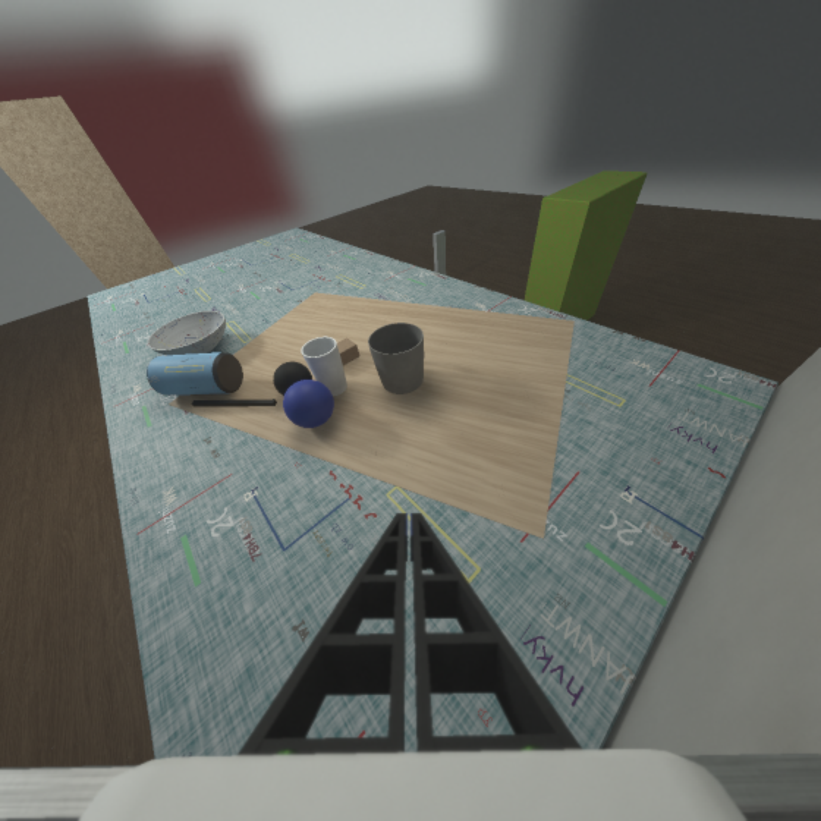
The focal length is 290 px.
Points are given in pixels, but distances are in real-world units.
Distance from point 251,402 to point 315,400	0.153m
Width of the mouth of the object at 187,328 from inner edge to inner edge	0.134m
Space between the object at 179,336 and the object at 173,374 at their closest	0.030m
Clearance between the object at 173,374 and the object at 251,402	0.010m
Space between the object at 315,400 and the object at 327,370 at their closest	0.014m
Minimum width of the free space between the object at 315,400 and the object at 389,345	0.074m
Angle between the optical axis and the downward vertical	44°
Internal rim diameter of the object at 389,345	0.076m
